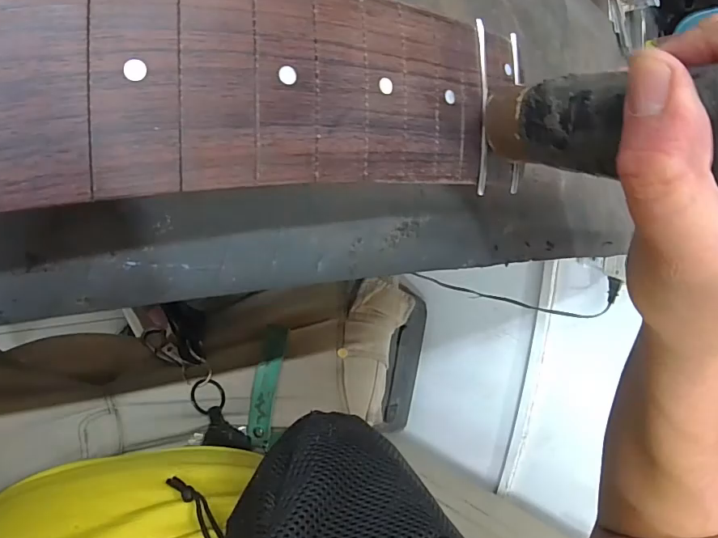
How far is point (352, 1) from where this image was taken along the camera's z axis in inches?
5.29

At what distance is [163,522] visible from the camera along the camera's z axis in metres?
0.232

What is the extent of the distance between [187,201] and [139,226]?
1.6cm

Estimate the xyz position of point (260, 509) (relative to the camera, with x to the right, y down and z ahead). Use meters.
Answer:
(-0.044, 0.112, 0.210)

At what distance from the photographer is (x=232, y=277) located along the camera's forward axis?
15.8cm

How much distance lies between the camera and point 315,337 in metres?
0.440

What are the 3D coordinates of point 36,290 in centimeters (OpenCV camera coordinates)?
(-8.7, 0.4, 11.5)

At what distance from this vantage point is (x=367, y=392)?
476 millimetres

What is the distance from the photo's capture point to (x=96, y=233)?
4.90 inches

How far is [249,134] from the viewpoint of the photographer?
119 millimetres

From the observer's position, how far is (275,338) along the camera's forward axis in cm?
40.9

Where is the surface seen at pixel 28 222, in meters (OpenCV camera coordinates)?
(-0.086, -0.015, 0.111)

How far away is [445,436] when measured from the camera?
3.184 ft
